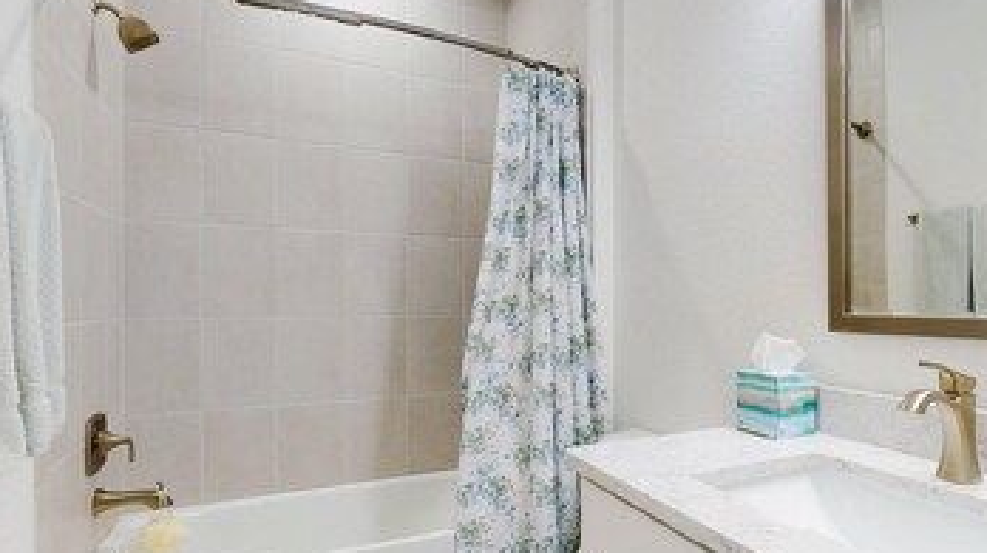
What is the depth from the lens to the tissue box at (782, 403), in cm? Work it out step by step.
Edge pixels: (733, 403), (819, 403)
Physical span across the view ≈ 16.0 cm
Span in pixels = 819 - 733 = 86 px
Focal length ≈ 630 px
Distance from the camera = focal length × physical span / span in pixels = 630 × 16.0 / 86 = 117.2 cm
